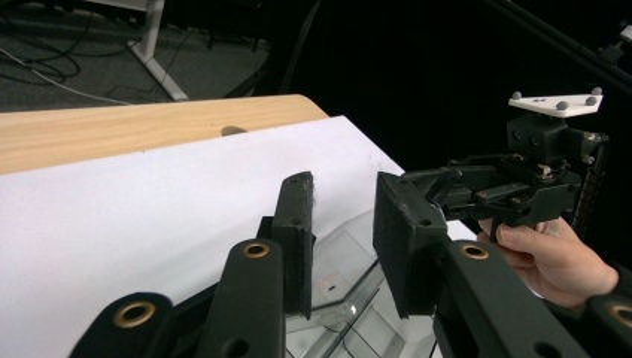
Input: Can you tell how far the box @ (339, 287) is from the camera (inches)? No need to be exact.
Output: 13
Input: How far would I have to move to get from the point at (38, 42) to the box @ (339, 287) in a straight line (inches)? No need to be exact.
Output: 68
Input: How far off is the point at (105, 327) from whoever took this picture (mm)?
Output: 54
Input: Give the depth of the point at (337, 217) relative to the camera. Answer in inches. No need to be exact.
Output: 16
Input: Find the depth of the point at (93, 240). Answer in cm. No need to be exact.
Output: 24
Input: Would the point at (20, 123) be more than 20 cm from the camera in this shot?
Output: Yes
